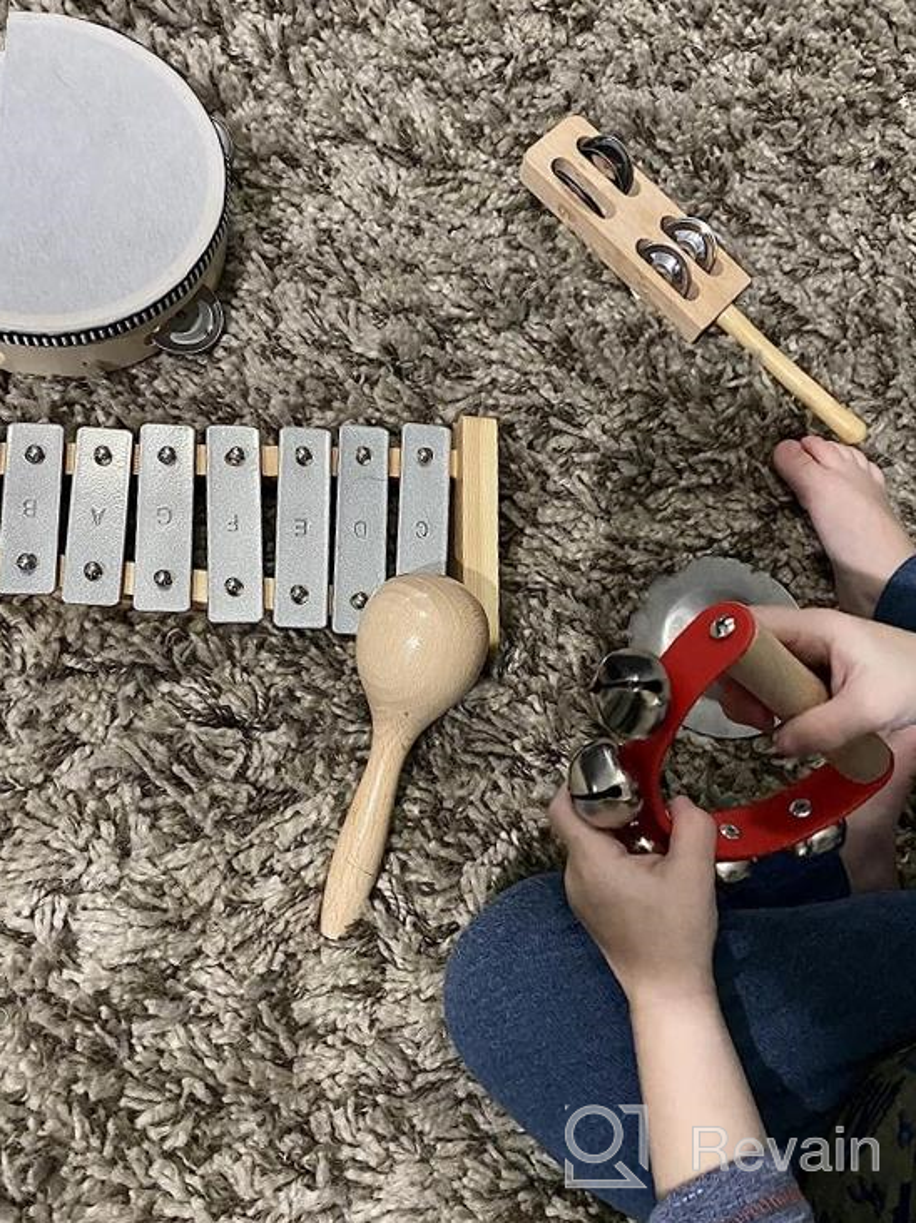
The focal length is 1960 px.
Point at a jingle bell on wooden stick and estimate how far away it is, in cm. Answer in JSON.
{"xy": [659, 253], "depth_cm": 88.5}
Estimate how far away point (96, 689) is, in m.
0.843
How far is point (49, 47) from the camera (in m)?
0.804
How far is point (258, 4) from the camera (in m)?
0.897
